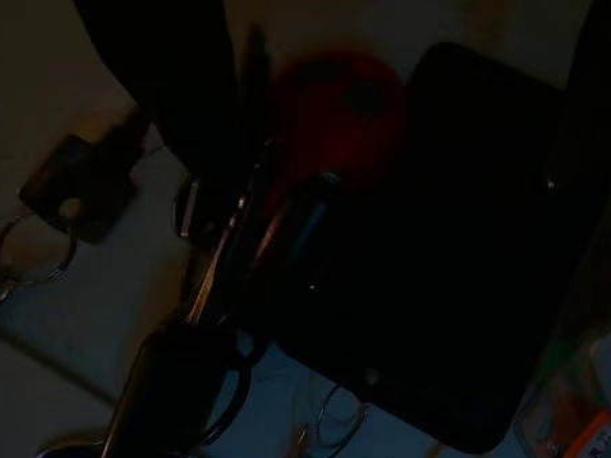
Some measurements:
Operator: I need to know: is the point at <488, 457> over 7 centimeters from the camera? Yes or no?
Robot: Yes
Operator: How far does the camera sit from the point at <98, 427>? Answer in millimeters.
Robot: Around 124 millimeters
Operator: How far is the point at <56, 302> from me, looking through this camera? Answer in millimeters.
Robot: Around 126 millimeters
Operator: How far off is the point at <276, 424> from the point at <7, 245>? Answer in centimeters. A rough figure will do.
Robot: Around 7 centimeters
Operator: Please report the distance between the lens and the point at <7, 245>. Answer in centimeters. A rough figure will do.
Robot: Around 13 centimeters
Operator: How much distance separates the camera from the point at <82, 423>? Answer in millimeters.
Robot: Around 124 millimeters
